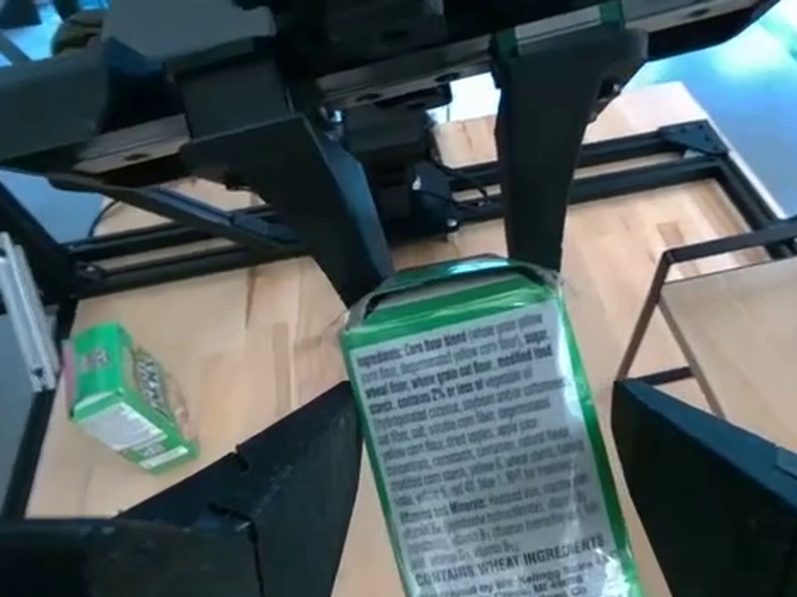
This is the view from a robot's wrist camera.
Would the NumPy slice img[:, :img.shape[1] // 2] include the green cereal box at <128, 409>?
yes
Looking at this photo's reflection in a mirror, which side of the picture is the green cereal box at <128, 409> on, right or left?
right
